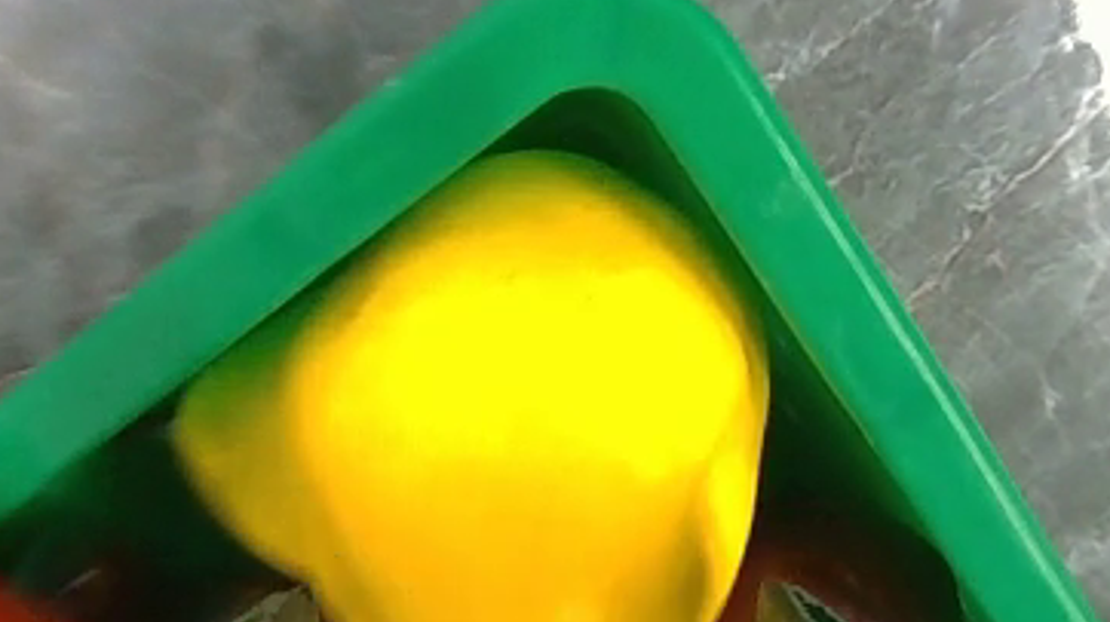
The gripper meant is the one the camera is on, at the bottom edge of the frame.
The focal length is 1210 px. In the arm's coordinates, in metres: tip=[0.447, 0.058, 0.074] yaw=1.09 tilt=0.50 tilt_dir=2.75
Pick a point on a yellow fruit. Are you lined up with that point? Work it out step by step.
Yellow fruit: at (492, 442)
Spot straight below the gripper: (534, 614)
Error right in the image ~ -0.003 m
Error up in the image ~ 0.025 m
Image right, in the arm's axes = (cos(yaw), sin(yaw)) = (cos(1.09), sin(1.09)) = (0.462, 0.887)
Image up, in the arm's axes = (-sin(yaw), cos(yaw)) = (-0.887, 0.462)
Move = error right * image right + error up * image up = -0.003 * (0.462, 0.887) + 0.025 * (-0.887, 0.462) = (-0.024, 0.009) m
Goal = tip + move = (0.447, 0.058) + (-0.024, 0.009) = (0.423, 0.067) m
Distance to move = sqrt((-0.024)**2 + 0.009**2) = 0.026 m
Lined up (within 0.02 m)? 0.026 >= 0.02, so no
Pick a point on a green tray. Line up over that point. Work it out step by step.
Green tray: at (596, 62)
Spot straight below the gripper: (534, 614)
Error right in the image ~ 0.008 m
Error up in the image ~ 0.065 m
Image right, in the arm's axes = (cos(yaw), sin(yaw)) = (cos(1.09), sin(1.09)) = (0.462, 0.887)
Image up, in the arm's axes = (-sin(yaw), cos(yaw)) = (-0.887, 0.462)
Move = error right * image right + error up * image up = 0.008 * (0.462, 0.887) + 0.065 * (-0.887, 0.462) = (-0.054, 0.037) m
Goal = tip + move = (0.447, 0.058) + (-0.054, 0.037) = (0.393, 0.095) m
Distance to move = sqrt((-0.054)**2 + 0.037**2) = 0.065 m
Lined up before moving (within 0.02 m)? 0.065 >= 0.02, so no
